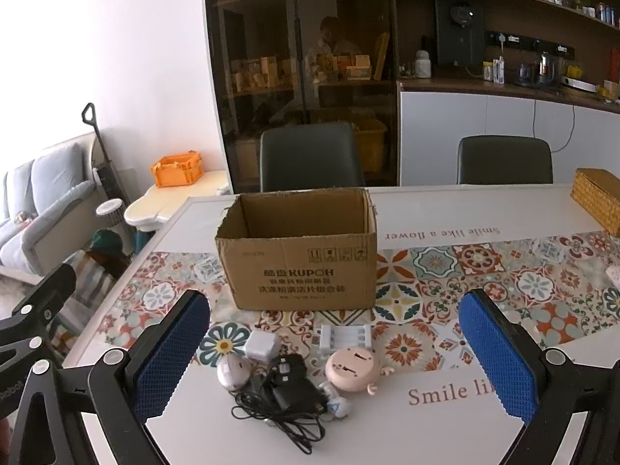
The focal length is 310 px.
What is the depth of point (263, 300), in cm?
46.4
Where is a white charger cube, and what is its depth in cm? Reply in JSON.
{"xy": [262, 345], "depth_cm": 38.8}
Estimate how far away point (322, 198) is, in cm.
52.8
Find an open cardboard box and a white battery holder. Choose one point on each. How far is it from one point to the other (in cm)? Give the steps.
Open cardboard box: pixel (300, 256), depth ≈ 41.6 cm
White battery holder: pixel (345, 338), depth ≈ 41.6 cm
Gap across the image ≈ 13.8 cm
Depth gap = 41.6 - 41.6 = 0.0 cm
Distance = √(gap across the image² + depth gap²) = √(13.8² + 0.0²) = 13.8 cm
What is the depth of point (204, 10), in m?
1.08
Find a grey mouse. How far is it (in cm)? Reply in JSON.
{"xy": [234, 372], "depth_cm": 34.6}
